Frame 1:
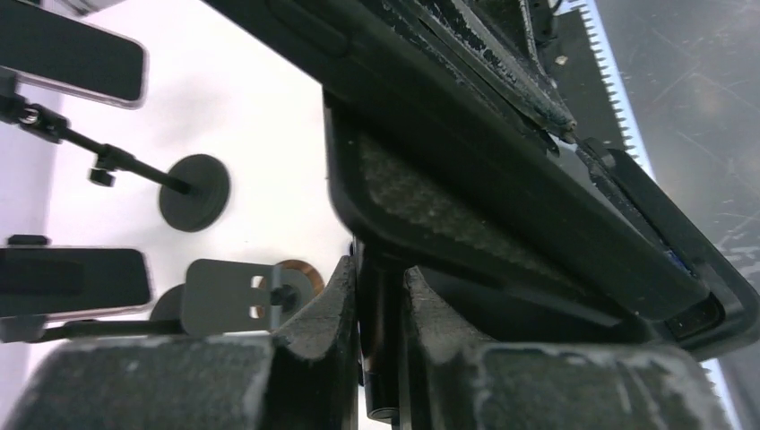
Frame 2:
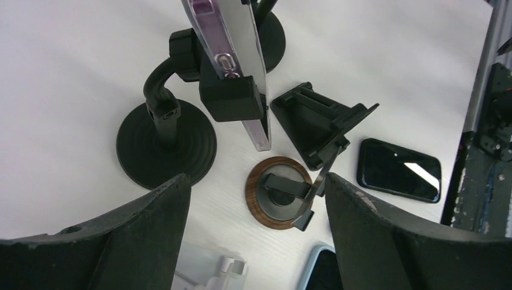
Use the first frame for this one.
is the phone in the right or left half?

left

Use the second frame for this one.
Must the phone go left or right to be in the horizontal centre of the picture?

left

